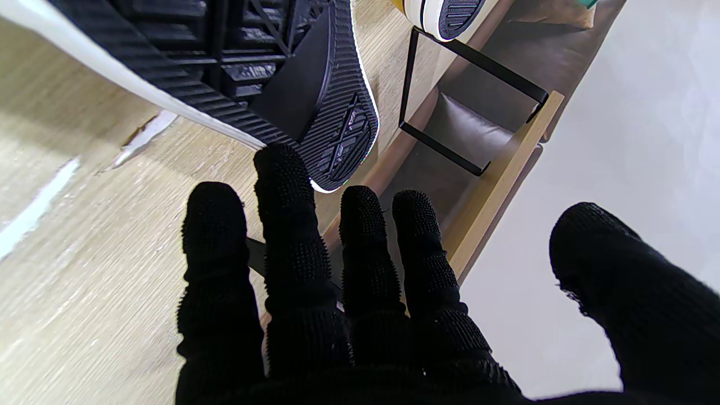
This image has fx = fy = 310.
Roughly how far is the point at (158, 248) from the point at (643, 69) in the actual scene?
a: 0.505m
b: 0.761m
b: 0.761m
Of the point at (233, 156) and the point at (127, 70), which sits deeper in the scene?
a: the point at (233, 156)
b: the point at (127, 70)
a: the point at (233, 156)
What's the range from the camera to the point at (50, 230)?
a: 0.057m
b: 0.118m
b: 0.118m
Depth of the point at (158, 248) from the viewer?
a: 0.126m
b: 0.179m
c: 0.062m
d: 0.088m
b: 0.179m
Which of the point at (14, 389) and the point at (643, 69) is the camera farther from?
a: the point at (643, 69)
b: the point at (14, 389)
a: the point at (643, 69)
